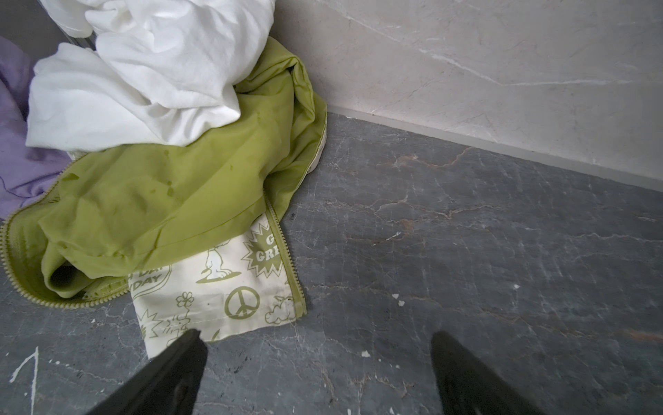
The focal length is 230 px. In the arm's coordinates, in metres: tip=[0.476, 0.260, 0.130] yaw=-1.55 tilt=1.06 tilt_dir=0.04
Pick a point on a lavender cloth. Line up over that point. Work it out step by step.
Lavender cloth: at (47, 162)
Going straight down, the gripper lands at: (321, 356)
Error right in the picture ≈ -0.289 m
Error up in the picture ≈ 0.168 m
Picture right, in the arm's axes = (cos(yaw), sin(yaw)) = (cos(-1.55), sin(-1.55)) = (0.021, -1.000)
Picture up, in the arm's axes = (-sin(yaw), cos(yaw)) = (1.000, 0.021)
Move = error right × picture right + error up × picture up = -0.289 × (0.021, -1.000) + 0.168 × (1.000, 0.021) = (0.162, 0.293) m
Goal = tip + move = (0.476, 0.260) + (0.162, 0.293) = (0.638, 0.553) m
Distance to move = √(0.162² + 0.293²) = 0.335 m
Lined up before the move (within 0.02 m)? 0.335 ≥ 0.02, so no
